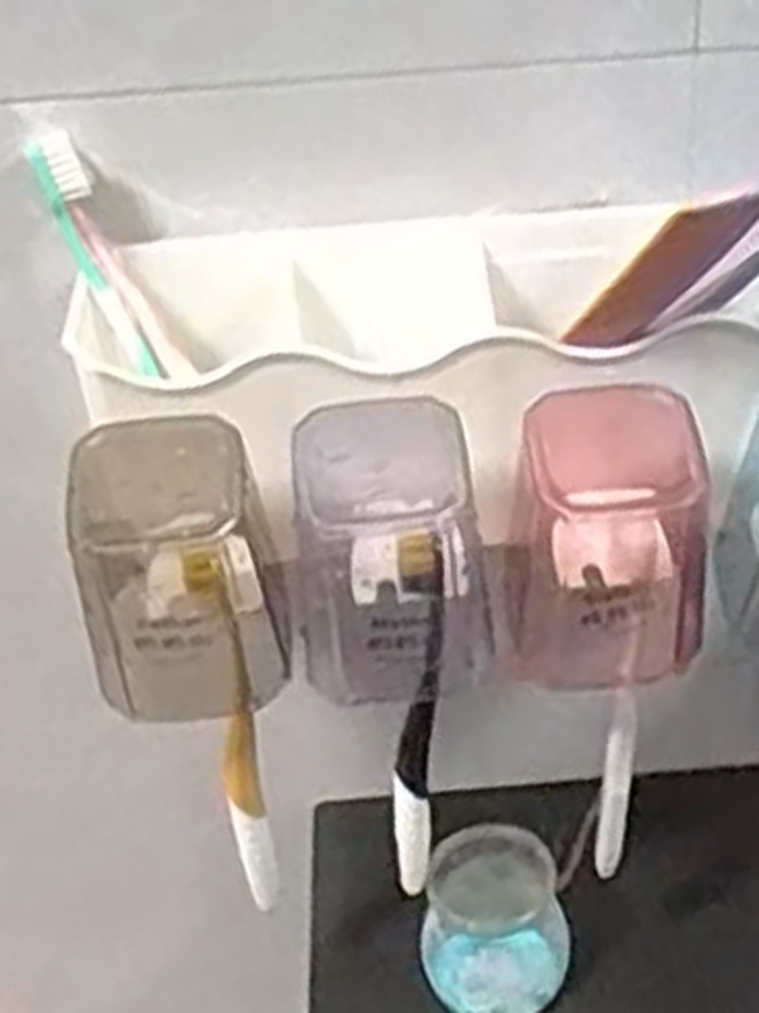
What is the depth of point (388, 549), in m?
0.460
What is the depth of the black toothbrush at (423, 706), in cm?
54.1
